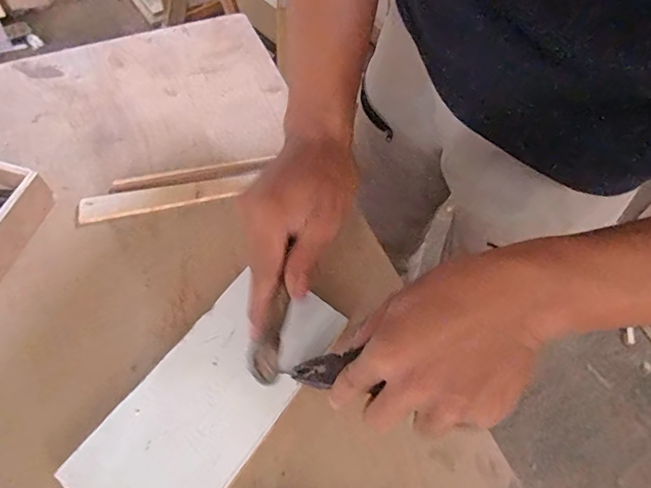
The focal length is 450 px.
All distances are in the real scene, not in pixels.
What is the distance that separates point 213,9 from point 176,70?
55.48 inches

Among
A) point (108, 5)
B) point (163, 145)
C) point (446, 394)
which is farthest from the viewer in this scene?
point (108, 5)

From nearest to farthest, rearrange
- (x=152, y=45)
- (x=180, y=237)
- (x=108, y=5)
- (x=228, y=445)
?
1. (x=228, y=445)
2. (x=180, y=237)
3. (x=152, y=45)
4. (x=108, y=5)

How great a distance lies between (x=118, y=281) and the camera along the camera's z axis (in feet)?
1.364

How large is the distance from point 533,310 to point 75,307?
1.223 ft

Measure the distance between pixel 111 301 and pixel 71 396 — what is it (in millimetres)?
85

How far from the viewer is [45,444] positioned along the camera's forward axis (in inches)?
13.49

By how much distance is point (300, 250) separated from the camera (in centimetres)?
33.3

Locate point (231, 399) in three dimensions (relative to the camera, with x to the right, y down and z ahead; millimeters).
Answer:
(-73, 121, 352)

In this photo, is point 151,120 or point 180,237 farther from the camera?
point 151,120

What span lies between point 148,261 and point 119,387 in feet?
0.381

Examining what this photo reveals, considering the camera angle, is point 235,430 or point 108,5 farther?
point 108,5

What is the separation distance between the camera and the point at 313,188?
1.078ft

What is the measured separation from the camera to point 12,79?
20.83 inches

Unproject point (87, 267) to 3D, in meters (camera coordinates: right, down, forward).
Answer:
(-0.224, 0.022, 0.422)

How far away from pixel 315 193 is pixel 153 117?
287 mm

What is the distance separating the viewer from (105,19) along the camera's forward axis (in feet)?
5.904

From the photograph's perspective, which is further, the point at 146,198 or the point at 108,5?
the point at 108,5

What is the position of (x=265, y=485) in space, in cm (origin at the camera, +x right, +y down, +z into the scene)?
(-4.5, 18.1, 34.0)

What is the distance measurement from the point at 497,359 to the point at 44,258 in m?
0.401

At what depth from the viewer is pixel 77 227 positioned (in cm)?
43.7

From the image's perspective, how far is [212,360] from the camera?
36.4 centimetres

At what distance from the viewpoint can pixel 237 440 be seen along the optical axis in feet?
1.105
